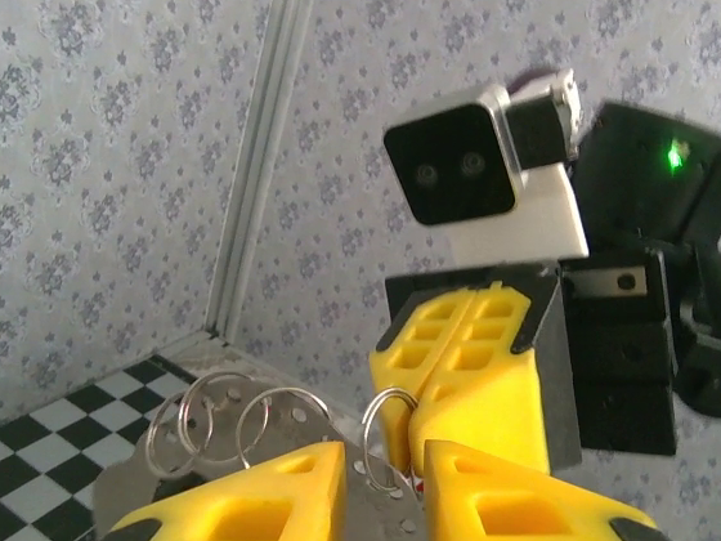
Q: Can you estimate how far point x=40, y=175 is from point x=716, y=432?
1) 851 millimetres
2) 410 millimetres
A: 1
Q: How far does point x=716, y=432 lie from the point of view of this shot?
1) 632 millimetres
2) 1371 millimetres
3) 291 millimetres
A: 1
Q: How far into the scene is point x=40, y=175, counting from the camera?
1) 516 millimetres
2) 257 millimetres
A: 1
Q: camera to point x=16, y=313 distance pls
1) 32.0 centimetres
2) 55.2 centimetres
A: 2
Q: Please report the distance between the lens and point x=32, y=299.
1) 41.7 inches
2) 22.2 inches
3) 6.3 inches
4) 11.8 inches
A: 2
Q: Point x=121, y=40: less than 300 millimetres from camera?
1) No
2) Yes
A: 1
